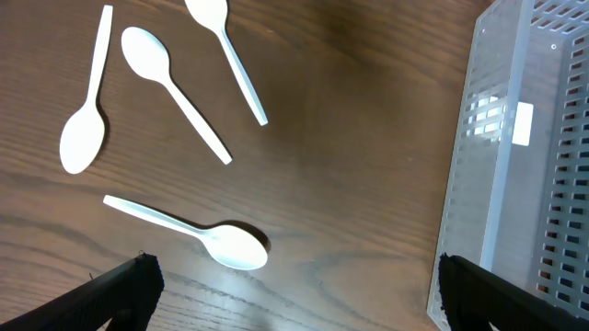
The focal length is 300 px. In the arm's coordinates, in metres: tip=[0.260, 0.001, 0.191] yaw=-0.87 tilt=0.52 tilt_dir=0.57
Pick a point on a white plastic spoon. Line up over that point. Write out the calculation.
White plastic spoon: at (83, 133)
Where the gripper would land: (280, 211)
Gap right in the image ≈ -0.189 m
Gap up in the image ≈ 0.073 m
Image right, in the arm's axes = (cos(yaw), sin(yaw)) = (cos(-0.87), sin(-0.87)) = (0.645, -0.764)
Image up, in the arm's axes = (-sin(yaw), cos(yaw)) = (0.764, 0.645)
Move = gap right × image right + gap up × image up = -0.189 × (0.645, -0.764) + 0.073 × (0.764, 0.645) = (-0.066, 0.191) m
New position = tip + move = (0.260, 0.001) + (-0.066, 0.191) = (0.194, 0.192) m
Distance to move = √((-0.066)² + 0.191²) = 0.202 m
Lined up to begin with (within 0.02 m)? 0.202 ≥ 0.02, so no
